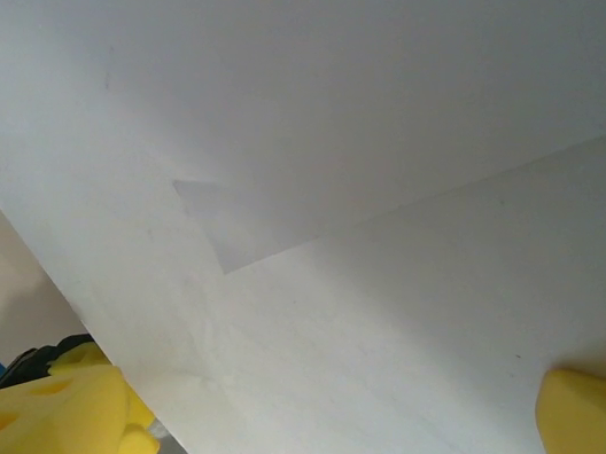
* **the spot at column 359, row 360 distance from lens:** 141 mm
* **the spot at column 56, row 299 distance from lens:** 756 mm
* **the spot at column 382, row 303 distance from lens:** 112 mm
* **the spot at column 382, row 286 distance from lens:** 107 mm
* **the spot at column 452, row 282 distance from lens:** 90 mm
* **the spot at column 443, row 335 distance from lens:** 104 mm
